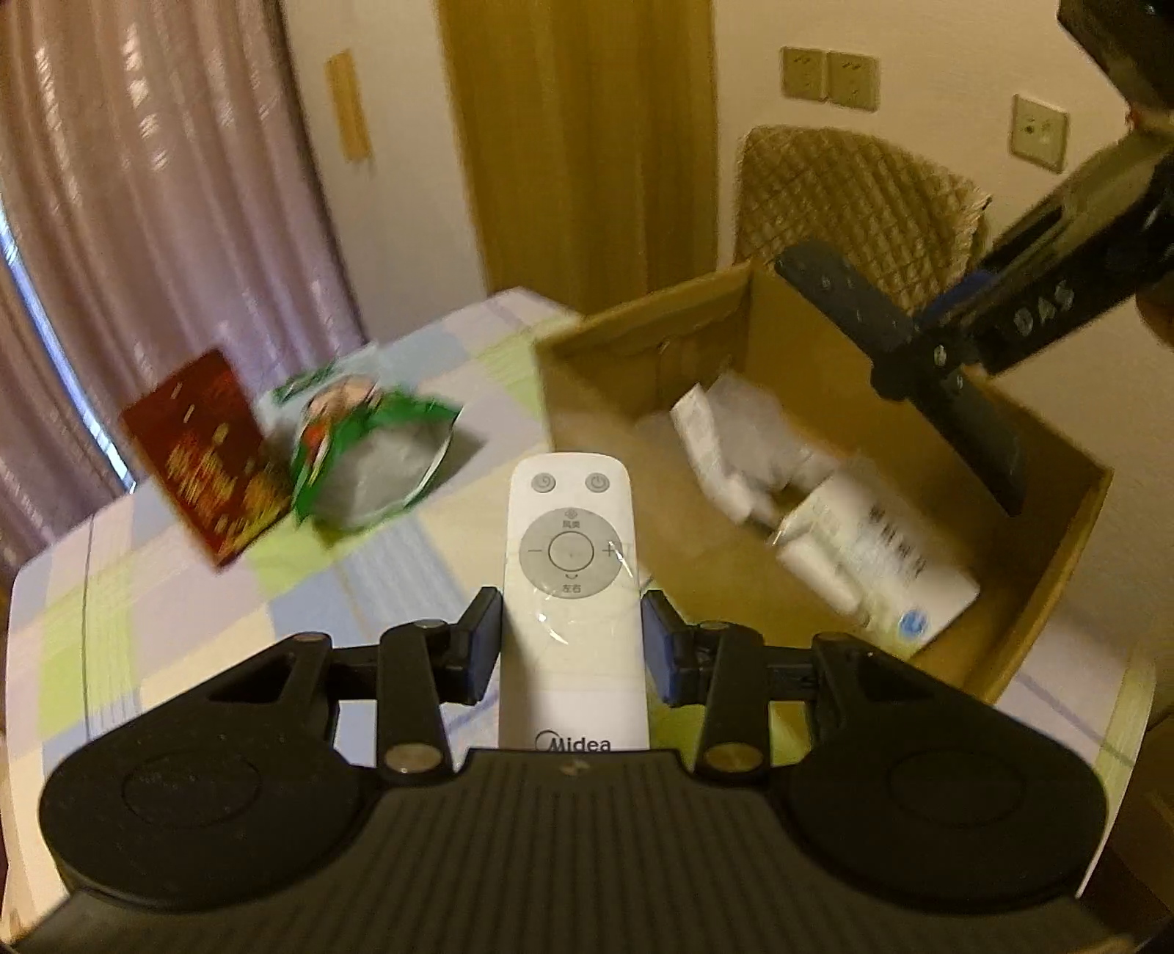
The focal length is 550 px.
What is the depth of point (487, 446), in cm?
46.1
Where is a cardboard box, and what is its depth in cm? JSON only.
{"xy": [637, 356], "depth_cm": 39.0}
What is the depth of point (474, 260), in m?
0.68
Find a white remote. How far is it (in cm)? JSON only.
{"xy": [572, 647], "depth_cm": 13.5}
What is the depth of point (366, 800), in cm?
5.2
